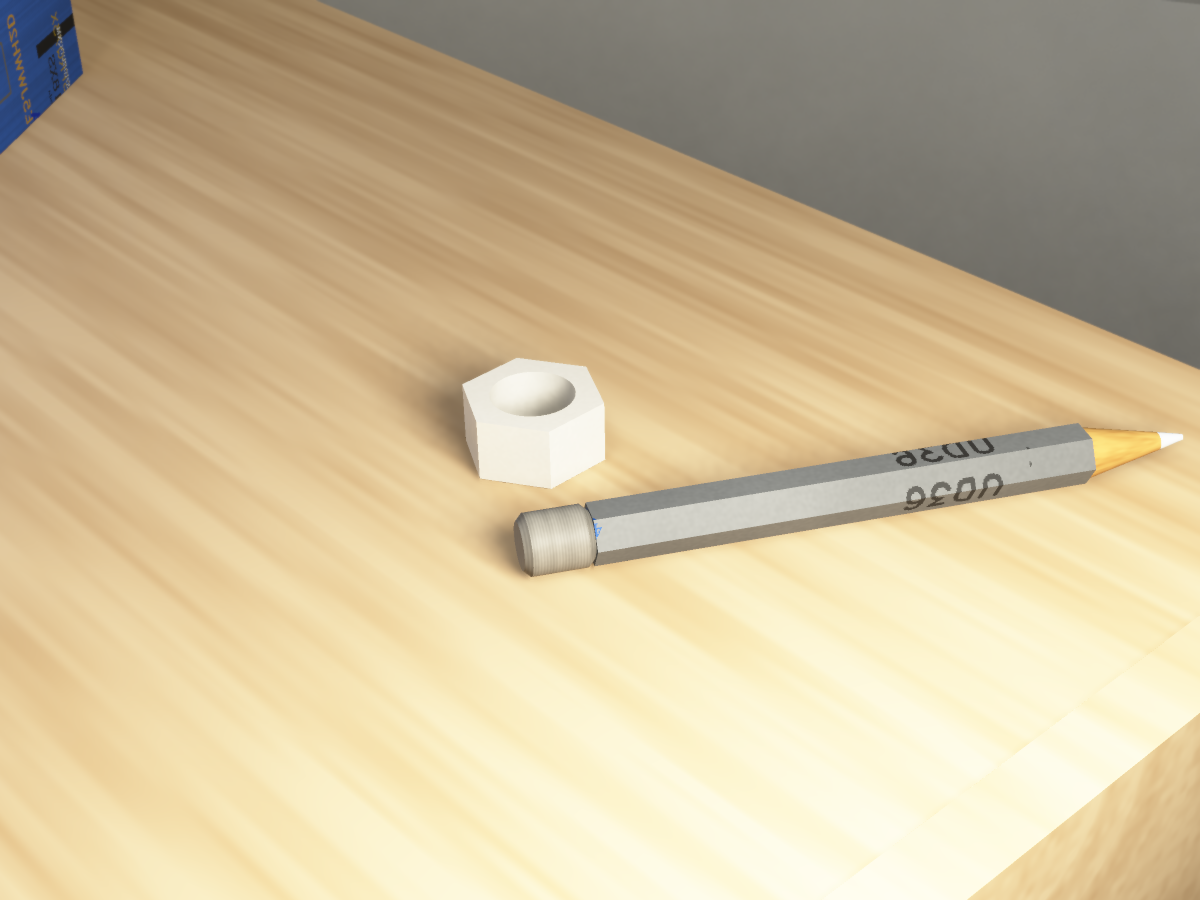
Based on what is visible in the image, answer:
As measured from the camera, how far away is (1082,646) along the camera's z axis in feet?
0.818

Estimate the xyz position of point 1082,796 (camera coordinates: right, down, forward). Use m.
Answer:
(0.057, 0.041, 0.225)

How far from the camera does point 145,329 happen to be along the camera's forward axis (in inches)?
12.82

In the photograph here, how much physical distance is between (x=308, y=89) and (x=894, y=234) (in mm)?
528

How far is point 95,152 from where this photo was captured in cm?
38.8

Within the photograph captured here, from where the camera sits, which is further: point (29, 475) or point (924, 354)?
point (924, 354)

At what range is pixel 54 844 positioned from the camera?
0.222 metres

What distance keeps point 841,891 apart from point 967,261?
2.330ft

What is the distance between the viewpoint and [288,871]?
8.58 inches

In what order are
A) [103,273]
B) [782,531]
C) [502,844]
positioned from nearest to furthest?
1. [502,844]
2. [782,531]
3. [103,273]

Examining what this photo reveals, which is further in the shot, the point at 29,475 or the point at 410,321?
the point at 410,321

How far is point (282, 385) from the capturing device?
0.309 m

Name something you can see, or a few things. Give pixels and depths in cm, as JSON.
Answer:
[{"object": "pencil", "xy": [822, 496], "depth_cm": 26.8}]

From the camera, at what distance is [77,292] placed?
1.107ft

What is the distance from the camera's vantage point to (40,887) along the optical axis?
21.6cm

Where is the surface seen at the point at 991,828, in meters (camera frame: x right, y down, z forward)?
(0.045, 0.044, 0.221)

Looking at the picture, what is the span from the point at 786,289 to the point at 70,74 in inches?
6.98

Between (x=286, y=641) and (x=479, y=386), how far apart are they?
2.14 inches
